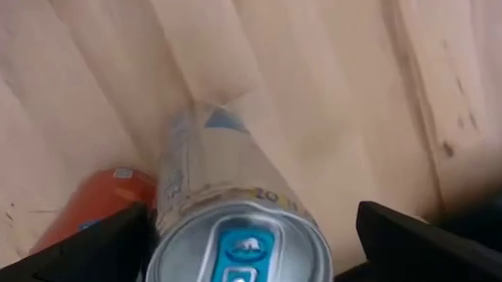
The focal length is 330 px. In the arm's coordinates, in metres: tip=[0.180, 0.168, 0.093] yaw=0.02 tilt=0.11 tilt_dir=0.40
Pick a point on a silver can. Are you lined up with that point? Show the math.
Silver can: pixel (240, 269)
Where the gripper would land: (257, 213)
Error right in the image ≈ -0.009 m
Error up in the image ≈ -0.005 m
Image right, in the arm's axes = (cos(yaw), sin(yaw)) = (cos(0.02), sin(0.02)) = (1.000, 0.020)
Image up, in the arm's axes = (-sin(yaw), cos(yaw)) = (-0.020, 1.000)
Move = error right × image right + error up × image up = -0.009 × (1.000, 0.020) + (-0.005) × (-0.020, 1.000) = (-0.009, -0.005) m
New position = tip + move = (0.180, 0.168) + (-0.009, -0.005) = (0.171, 0.163) m
Length of the move = √((-0.009)² + (-0.005)²) = 0.010 m
Lined up (within 0.02 m)? 0.010 < 0.02, so yes
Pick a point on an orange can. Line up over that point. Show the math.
Orange can: pixel (118, 187)
Where the gripper would land: (257, 213)
Error right in the image ≈ -0.063 m
Error up in the image ≈ -0.022 m, after correcting for the viewing angle (in raw pixels, the point is above the landing spot)
Image right, in the arm's axes = (cos(yaw), sin(yaw)) = (cos(0.02), sin(0.02)) = (1.000, 0.020)
Image up, in the arm's axes = (-sin(yaw), cos(yaw)) = (-0.020, 1.000)
Move = error right × image right + error up × image up = -0.063 × (1.000, 0.020) + (-0.022) × (-0.020, 1.000) = (-0.063, -0.023) m
New position = tip + move = (0.180, 0.168) + (-0.063, -0.023) = (0.117, 0.145) m
Length of the move = √((-0.063)² + (-0.023)²) = 0.067 m
Lined up before moving (within 0.02 m)? 0.067 ≥ 0.02, so no
